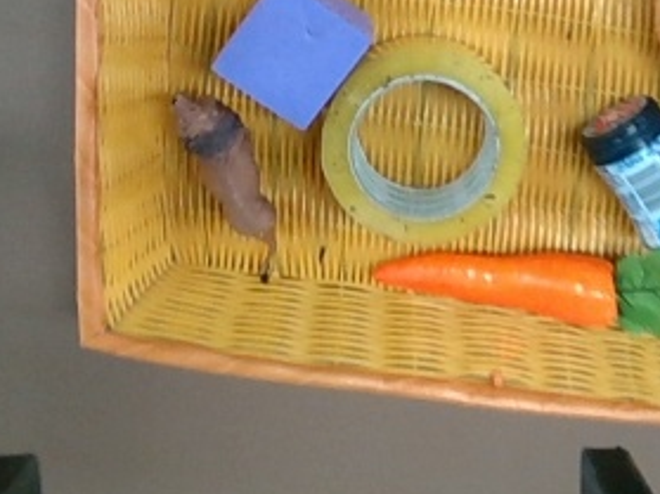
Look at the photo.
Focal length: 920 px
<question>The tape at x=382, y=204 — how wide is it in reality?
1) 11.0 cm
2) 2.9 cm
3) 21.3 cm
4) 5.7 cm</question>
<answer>1</answer>
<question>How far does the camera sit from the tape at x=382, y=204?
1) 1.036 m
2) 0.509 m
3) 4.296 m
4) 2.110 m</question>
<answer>2</answer>
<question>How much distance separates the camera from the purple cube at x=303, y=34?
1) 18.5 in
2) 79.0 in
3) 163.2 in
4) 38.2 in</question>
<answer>1</answer>
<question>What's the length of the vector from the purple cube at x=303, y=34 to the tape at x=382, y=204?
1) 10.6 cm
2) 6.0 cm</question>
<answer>1</answer>
